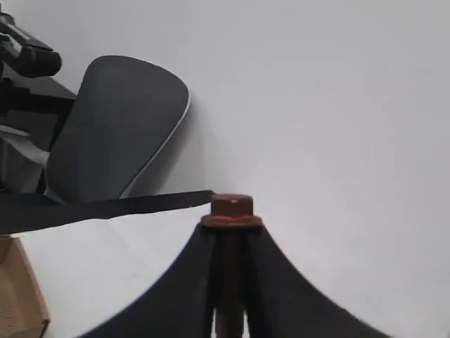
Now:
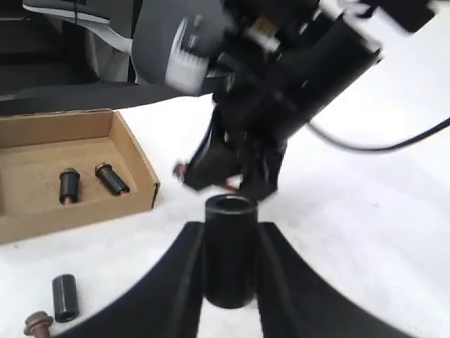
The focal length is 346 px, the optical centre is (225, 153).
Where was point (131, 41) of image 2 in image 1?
[48, 154]
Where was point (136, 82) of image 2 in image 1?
[45, 194]
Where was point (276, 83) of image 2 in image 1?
moved
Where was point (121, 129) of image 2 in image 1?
[18, 258]
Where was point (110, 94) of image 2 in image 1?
[13, 215]
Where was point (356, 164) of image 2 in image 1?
hidden
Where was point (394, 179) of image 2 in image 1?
hidden
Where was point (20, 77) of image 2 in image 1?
out of view
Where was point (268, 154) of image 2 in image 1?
moved
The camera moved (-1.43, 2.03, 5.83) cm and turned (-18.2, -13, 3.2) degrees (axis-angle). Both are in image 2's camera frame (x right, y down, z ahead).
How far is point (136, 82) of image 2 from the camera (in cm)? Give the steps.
Same point in image 1: (45, 194)
Lens distortion: small
Corrected for the turn = (45, 194) rotated by (18.2, 13, -3.2) degrees = (134, 91)
Disparity in y = 91 - 82 = 9 px, too small to triangulate
Depth ≈ 129.3 cm
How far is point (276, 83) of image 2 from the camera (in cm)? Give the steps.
Same point in image 1: it moved, so can't triangulate
Depth ≈ 23.9 cm
